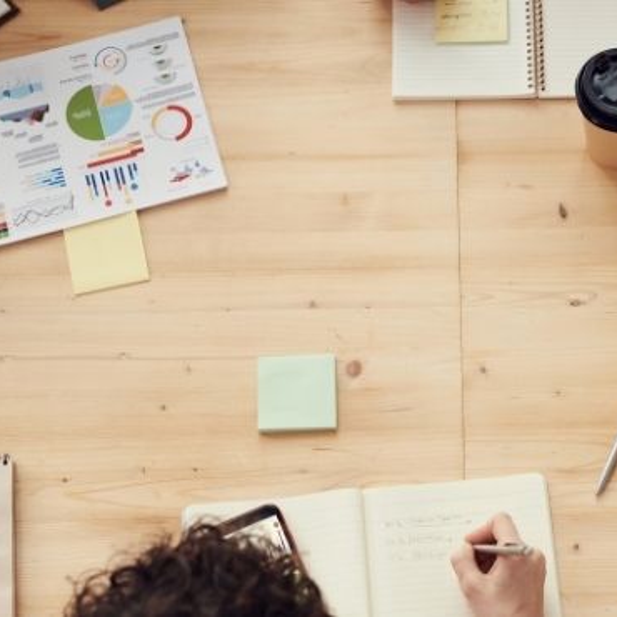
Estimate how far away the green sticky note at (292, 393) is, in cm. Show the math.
Opposite edges: (256, 393), (337, 393)
Physical size across the view ~ 8.0 cm
Apparent size = 337 - 256 = 81 px
Focal length ~ 1220 px
Distance from the camera = focal length * physical size / apparent size = 1220 * 8.0 / 81 = 120.5 cm
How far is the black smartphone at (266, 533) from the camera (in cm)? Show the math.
Opposite edges: (217, 525), (303, 562)
Physical size across the view ~ 8.7 cm
Apparent size = sqrt((303 - 217)**2 + (562 - 525)**2) = 94 px
Distance from the camera = focal length * physical size / apparent size = 1220 * 8.7 / 94 = 112.9 cm
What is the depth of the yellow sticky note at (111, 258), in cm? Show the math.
Opposite edges: (67, 262), (145, 245)
Physical size across the view ~ 8.3 cm
Apparent size = sqrt((145 - 67)**2 + (262 - 245)**2) = 80 px
Distance from the camera = focal length * physical size / apparent size = 1220 * 8.3 / 80 = 126.6 cm
